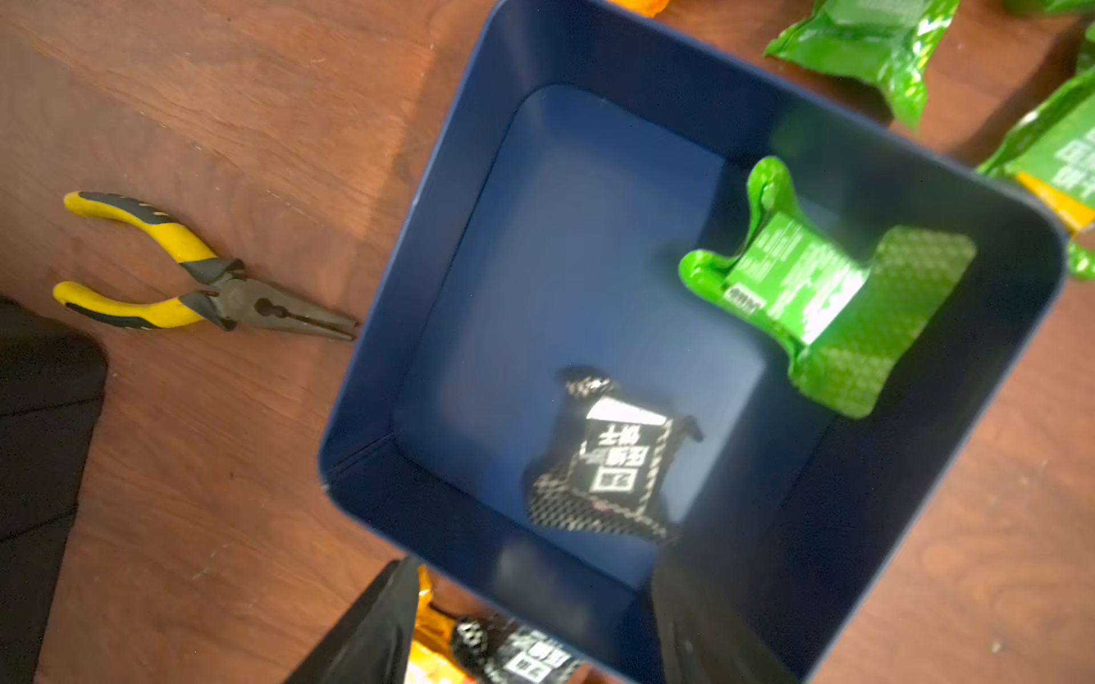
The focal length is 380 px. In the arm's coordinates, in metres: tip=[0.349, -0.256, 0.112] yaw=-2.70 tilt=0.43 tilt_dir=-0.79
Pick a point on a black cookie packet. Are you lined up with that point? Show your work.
Black cookie packet: at (617, 443)
Where the gripper would land: (567, 453)
Error right in the image: about 0.022 m
Error up in the image: about 0.006 m
Image right, in the arm's axes = (cos(yaw), sin(yaw)) = (cos(-2.70), sin(-2.70)) = (-0.904, -0.427)
Image up, in the arm's axes = (-sin(yaw), cos(yaw)) = (0.427, -0.904)
Move = error right * image right + error up * image up = 0.022 * (-0.904, -0.427) + 0.006 * (0.427, -0.904) = (-0.017, -0.015) m
Goal = tip + move = (0.349, -0.256) + (-0.017, -0.015) = (0.332, -0.271) m
Distance to move = sqrt((-0.017)^2 + (-0.015)^2) = 0.023 m
Lined up (within 0.02 m)? 0.023 >= 0.02, so no
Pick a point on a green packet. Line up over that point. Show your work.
Green packet: at (846, 314)
Where the gripper would land: (567, 453)
Error right in the image: about 0.111 m
Error up in the image: about 0.059 m
Image right, in the arm's axes = (cos(yaw), sin(yaw)) = (cos(-2.70), sin(-2.70)) = (-0.904, -0.427)
Image up, in the arm's axes = (-sin(yaw), cos(yaw)) = (0.427, -0.904)
Move = error right * image right + error up * image up = 0.111 * (-0.904, -0.427) + 0.059 * (0.427, -0.904) = (-0.075, -0.101) m
Goal = tip + move = (0.349, -0.256) + (-0.075, -0.101) = (0.274, -0.357) m
Distance to move = sqrt((-0.075)^2 + (-0.101)^2) = 0.126 m
Lined up before moving (within 0.02 m)? 0.126 >= 0.02, so no
